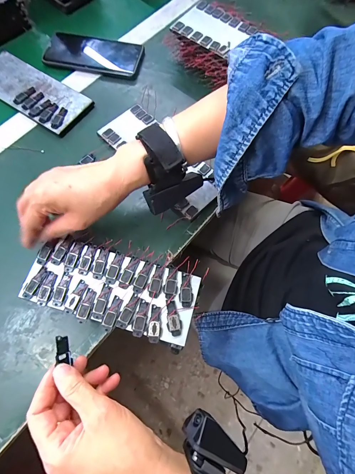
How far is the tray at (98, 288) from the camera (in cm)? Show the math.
Edge pixels: (31, 267), (193, 314)
Physical size across the view ≈ 20.6 cm
Apparent size = √((193 − 31)² + (314 − 267)²) = 169 px
Focal length ≈ 260 px
Depth = focal length × physical size / apparent size = 260 × 20.6 / 169 = 31.7 cm
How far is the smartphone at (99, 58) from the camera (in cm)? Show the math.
Edge pixels: (46, 48), (140, 63)
Physical size across the view ≈ 16.4 cm
Apparent size = √((140 − 46)² + (63 − 48)²) = 95 px
Depth = focal length × physical size / apparent size = 260 × 16.4 / 95 = 44.9 cm
